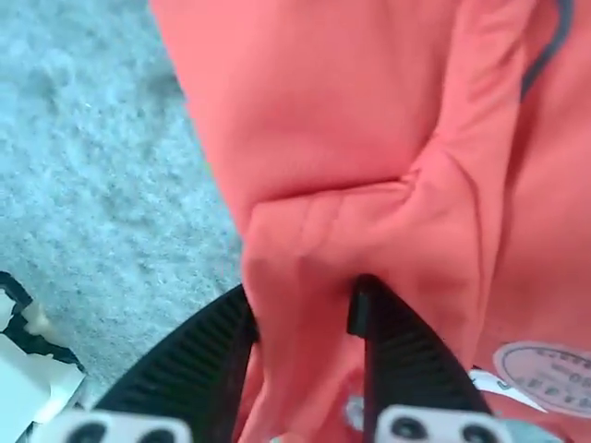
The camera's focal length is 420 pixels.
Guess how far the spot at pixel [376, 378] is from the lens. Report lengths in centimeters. roughly 8.9 cm
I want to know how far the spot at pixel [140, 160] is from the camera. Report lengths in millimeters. roughly 143 mm
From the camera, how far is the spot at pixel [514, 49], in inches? roughly 3.9 in
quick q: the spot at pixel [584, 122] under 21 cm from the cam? yes
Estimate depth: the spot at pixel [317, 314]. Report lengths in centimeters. roughly 13.6 cm
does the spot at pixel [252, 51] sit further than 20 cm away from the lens no
